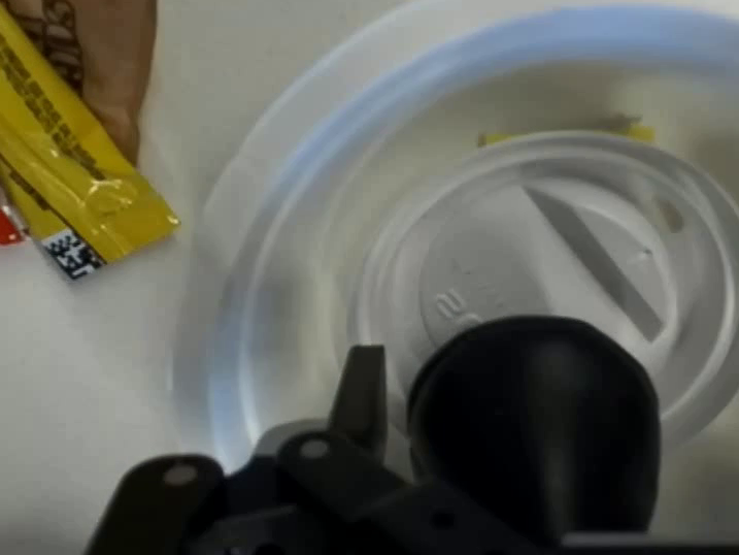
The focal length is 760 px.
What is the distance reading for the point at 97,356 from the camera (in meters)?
0.196

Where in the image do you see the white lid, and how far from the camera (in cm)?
(508, 250), 17.6 cm

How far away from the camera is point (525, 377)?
14.9 cm

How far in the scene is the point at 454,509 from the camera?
0.303ft

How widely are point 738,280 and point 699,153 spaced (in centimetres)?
3.2

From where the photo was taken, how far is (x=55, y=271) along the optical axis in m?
0.188

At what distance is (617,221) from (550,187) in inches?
0.71

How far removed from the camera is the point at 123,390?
199 mm

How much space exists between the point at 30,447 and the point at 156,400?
0.036m

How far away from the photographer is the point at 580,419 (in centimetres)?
14.5

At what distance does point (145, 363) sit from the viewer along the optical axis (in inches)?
7.73

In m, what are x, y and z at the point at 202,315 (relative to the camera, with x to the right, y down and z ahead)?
(-0.040, 0.009, 0.189)

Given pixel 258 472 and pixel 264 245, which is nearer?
pixel 258 472

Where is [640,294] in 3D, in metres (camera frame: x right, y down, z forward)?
(0.065, 0.004, 0.177)

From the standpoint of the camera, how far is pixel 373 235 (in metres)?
0.179

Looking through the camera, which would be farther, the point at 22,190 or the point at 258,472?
the point at 22,190

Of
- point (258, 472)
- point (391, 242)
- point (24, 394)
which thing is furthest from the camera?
point (24, 394)

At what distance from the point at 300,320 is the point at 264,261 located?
1.9cm
